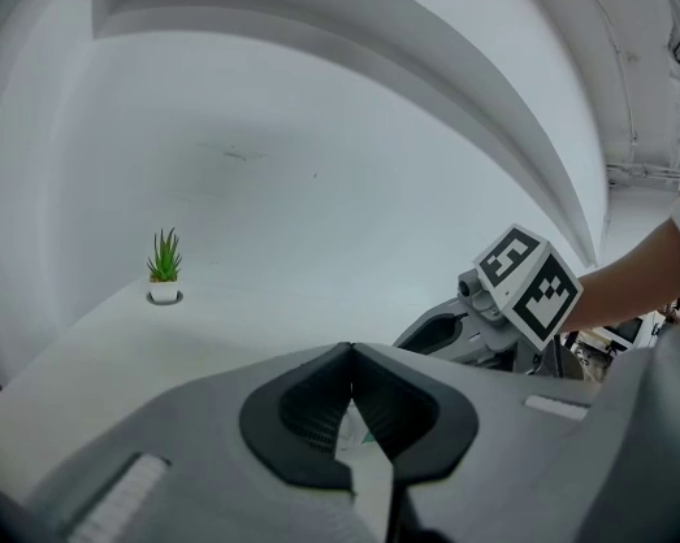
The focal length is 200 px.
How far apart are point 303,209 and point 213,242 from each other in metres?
0.211

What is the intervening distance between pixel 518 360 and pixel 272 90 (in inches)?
22.99

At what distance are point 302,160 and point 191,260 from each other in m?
0.332

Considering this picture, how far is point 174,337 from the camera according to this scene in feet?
0.776

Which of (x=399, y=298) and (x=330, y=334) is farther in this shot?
(x=399, y=298)

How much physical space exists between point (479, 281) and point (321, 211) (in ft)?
1.160

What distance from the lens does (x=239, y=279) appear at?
1.403ft

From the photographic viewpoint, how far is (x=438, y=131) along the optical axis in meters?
0.452

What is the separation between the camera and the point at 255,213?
1.290ft

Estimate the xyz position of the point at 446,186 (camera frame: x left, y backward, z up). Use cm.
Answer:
(-32.6, -51.4, 25.6)

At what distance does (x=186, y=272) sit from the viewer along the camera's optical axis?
1.263 ft

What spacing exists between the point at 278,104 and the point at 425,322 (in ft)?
1.624

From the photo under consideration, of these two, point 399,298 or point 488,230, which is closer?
point 399,298

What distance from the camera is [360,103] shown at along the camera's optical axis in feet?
1.222

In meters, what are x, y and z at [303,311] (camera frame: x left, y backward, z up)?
(0.080, -0.427, -0.088)

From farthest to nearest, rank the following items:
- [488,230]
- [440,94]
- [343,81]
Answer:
[488,230], [440,94], [343,81]

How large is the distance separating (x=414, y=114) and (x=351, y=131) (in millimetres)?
205

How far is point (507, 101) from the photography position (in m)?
0.368

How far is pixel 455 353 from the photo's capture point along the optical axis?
0.152 metres

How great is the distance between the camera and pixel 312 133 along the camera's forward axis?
0.370 meters

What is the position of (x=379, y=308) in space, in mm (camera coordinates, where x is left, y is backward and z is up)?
(-107, -534, -104)

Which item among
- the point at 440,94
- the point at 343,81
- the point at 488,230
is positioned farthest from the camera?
the point at 488,230

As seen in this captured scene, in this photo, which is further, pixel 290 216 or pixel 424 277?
pixel 424 277
